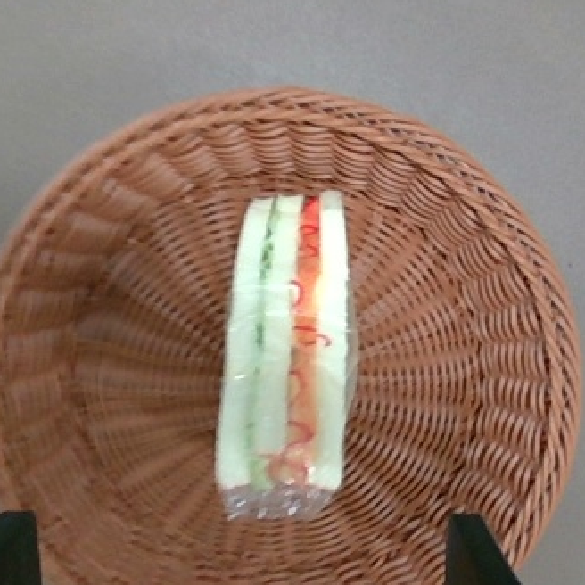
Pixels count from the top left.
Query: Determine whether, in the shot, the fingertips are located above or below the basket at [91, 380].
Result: Below.
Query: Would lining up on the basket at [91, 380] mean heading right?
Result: No.
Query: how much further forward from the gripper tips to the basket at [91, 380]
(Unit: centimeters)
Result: 20.8
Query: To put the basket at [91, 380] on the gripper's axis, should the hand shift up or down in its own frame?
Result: down
